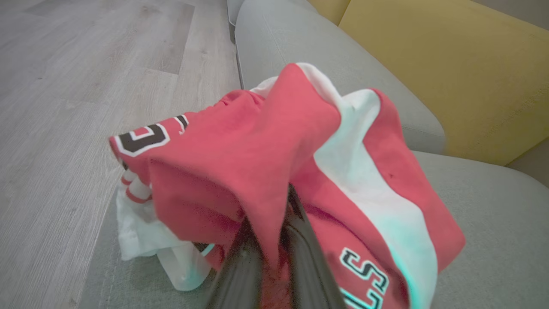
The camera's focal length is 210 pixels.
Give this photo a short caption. Gripper lifting a red and white garment
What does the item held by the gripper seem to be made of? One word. Fabric
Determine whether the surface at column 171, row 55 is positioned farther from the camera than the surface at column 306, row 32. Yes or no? Yes
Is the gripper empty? No, it is gripping something.
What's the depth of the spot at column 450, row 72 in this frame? About 28.0 inches
